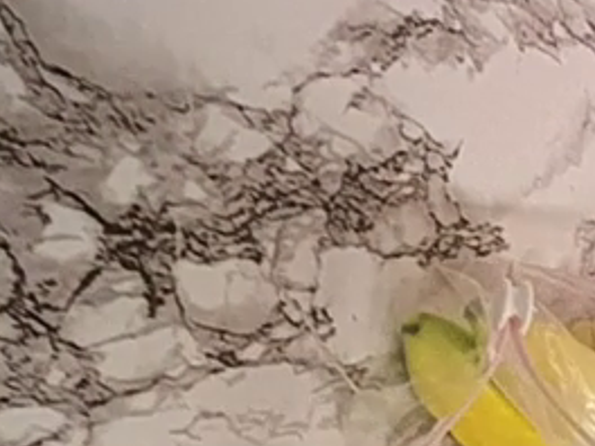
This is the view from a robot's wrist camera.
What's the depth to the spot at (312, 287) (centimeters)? 25.5 centimeters
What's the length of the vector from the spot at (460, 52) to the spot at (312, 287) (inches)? 5.4 inches
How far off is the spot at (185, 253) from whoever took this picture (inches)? 8.7 inches
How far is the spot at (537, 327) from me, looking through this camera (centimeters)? 25.9 centimeters
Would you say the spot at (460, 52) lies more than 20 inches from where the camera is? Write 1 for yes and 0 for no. 0
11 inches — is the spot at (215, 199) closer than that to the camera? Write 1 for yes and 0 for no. 1
